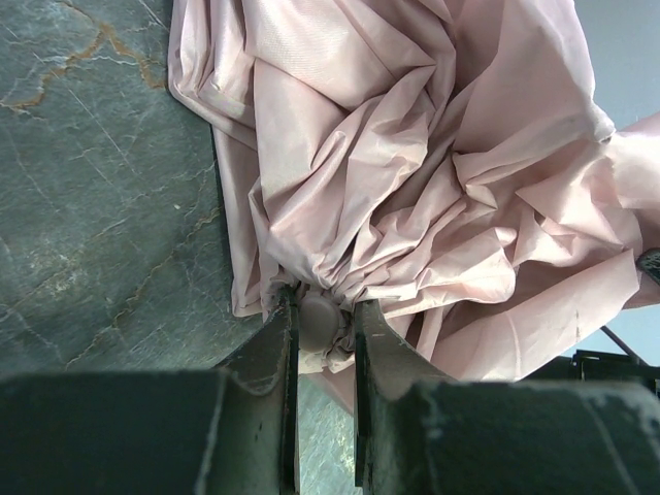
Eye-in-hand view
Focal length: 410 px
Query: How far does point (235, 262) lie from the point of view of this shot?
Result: 154 millimetres.
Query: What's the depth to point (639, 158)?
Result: 150 millimetres.
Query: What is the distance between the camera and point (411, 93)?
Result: 150 millimetres.
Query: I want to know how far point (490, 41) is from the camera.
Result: 147 millimetres.
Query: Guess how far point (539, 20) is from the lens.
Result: 123 millimetres.
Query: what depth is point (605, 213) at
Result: 180 millimetres.
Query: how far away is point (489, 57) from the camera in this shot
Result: 151 millimetres.
